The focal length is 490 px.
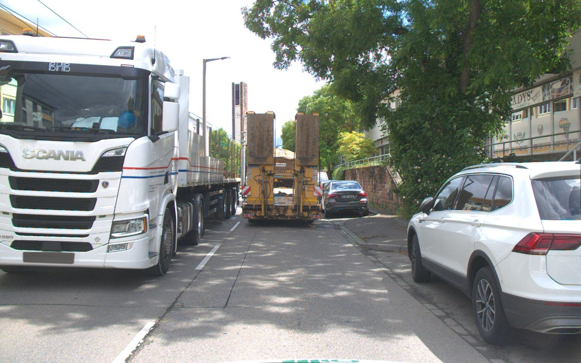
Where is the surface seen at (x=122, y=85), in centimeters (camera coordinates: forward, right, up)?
(865, -306, 157)

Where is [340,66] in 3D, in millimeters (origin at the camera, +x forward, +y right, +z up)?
(14983, 1395, 3292)

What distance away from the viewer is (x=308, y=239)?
12684 millimetres

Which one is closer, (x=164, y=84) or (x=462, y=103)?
(x=164, y=84)

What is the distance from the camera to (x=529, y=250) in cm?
395

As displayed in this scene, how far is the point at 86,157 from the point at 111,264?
1.45 meters

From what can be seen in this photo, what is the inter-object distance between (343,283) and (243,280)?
152cm

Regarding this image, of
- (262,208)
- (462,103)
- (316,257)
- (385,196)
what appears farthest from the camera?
(385,196)

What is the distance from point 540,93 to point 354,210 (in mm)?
8033

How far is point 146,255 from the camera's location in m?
6.85

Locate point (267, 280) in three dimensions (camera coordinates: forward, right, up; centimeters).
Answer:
(745, -42, -148)

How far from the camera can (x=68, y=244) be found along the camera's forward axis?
21.9ft

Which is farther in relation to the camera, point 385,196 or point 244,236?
point 385,196

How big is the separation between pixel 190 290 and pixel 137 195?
1.46 metres

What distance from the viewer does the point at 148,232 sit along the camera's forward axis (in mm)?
6927

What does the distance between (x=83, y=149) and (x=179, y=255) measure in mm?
2990

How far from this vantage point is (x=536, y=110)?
19921mm

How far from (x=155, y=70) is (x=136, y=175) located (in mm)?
1503

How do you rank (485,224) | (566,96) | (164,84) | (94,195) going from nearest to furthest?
(485,224) → (94,195) → (164,84) → (566,96)

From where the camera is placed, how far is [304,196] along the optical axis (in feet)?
49.8

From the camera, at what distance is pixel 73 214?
671 centimetres

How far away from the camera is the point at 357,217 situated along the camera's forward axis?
19476mm
